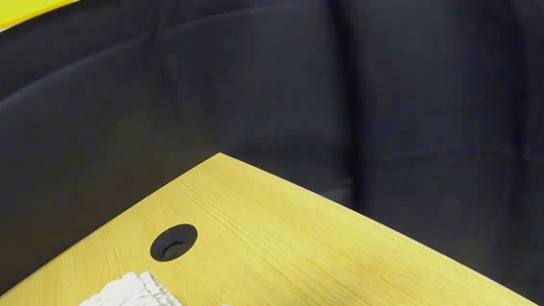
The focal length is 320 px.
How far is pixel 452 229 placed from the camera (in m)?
0.462

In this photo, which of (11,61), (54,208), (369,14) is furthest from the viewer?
(369,14)

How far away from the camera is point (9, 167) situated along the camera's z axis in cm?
24.0

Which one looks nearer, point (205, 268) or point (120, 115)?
point (205, 268)

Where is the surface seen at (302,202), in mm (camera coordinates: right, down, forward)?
(30, 54, 293)

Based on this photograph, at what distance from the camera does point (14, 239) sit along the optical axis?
0.850ft

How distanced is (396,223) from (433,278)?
0.348 m

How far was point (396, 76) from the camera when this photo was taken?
0.408 meters

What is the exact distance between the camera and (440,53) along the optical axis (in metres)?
0.368

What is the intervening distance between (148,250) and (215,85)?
0.256m

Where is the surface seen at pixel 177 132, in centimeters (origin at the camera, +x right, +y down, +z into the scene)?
(-12.4, -3.4, 39.4)

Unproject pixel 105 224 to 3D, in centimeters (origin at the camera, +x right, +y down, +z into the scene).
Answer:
(-22.3, 10.2, 35.6)

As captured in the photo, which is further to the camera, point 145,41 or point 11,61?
point 145,41

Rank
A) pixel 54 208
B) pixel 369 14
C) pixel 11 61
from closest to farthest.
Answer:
1. pixel 11 61
2. pixel 54 208
3. pixel 369 14

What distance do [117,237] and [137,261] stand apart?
0.235 ft

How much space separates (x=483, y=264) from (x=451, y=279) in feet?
1.413

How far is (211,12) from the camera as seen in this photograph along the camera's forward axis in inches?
14.38

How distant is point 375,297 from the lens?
0.562ft

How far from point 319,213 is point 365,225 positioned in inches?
1.81

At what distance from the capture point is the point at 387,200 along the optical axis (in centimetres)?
49.1

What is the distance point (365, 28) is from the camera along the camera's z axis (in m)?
0.398

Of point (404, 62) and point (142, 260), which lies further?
point (404, 62)

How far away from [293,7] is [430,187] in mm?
370
